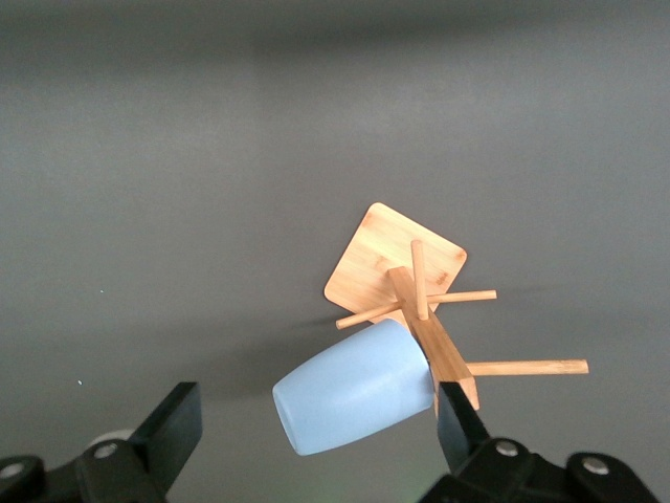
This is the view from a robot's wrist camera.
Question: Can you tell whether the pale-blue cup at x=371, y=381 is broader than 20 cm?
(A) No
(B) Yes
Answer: A

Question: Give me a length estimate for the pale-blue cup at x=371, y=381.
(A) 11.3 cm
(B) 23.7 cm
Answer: A

